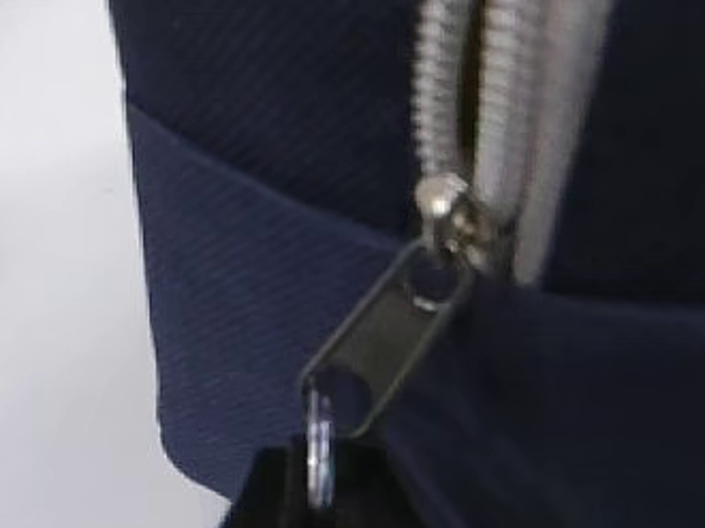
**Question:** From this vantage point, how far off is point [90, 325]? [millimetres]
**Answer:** 241 millimetres

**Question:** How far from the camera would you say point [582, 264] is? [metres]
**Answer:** 0.095 metres

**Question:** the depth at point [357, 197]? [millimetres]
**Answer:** 106 millimetres

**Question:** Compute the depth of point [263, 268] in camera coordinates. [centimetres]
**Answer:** 12.1 centimetres

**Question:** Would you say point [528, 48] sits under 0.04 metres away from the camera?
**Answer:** no

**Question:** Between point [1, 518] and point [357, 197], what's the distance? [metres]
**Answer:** 0.133 metres

